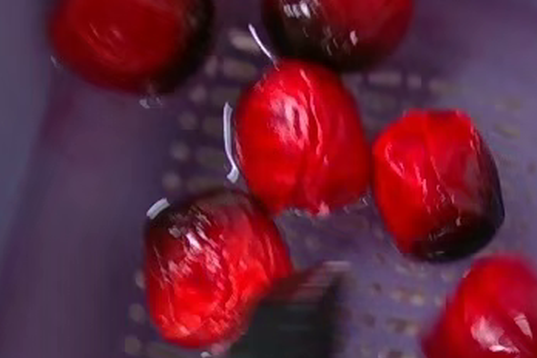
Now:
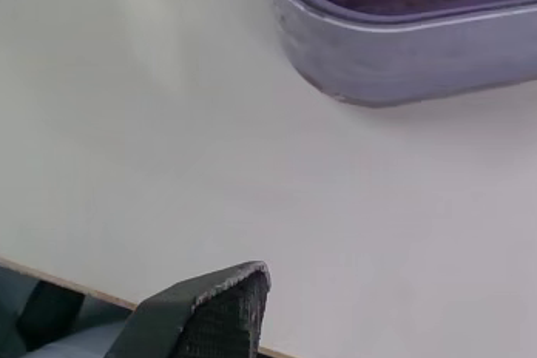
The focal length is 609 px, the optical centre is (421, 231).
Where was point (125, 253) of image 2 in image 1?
out of view
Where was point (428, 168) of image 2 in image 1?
out of view
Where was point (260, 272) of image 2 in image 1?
on the gripper
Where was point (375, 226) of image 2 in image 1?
out of view
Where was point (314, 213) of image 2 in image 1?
out of view
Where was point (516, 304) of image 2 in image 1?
out of view
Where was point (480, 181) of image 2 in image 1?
out of view
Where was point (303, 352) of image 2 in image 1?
out of view
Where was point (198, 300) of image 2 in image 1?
on the gripper
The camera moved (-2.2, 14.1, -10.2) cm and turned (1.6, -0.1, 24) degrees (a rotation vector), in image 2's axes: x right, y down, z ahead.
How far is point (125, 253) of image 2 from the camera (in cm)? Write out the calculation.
In image 1: out of view, so can't triangulate
Depth ≈ 22.7 cm
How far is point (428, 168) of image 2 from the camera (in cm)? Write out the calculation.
In image 1: out of view, so can't triangulate
Depth ≈ 24.2 cm
